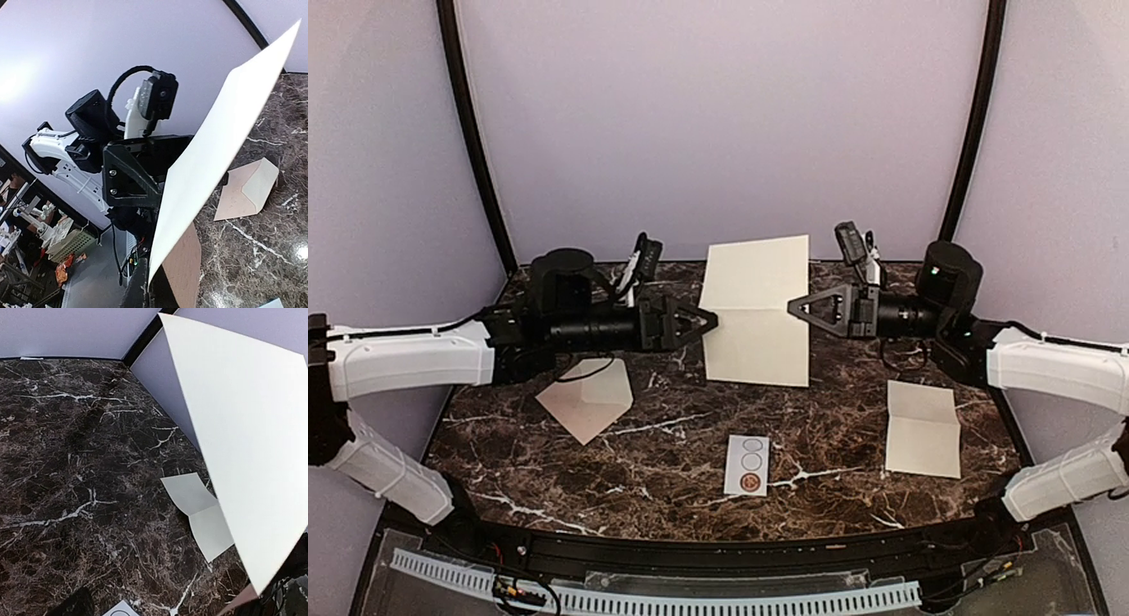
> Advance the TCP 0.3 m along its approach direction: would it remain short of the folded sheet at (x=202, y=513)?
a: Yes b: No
a
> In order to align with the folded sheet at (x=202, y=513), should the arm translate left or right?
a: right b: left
a
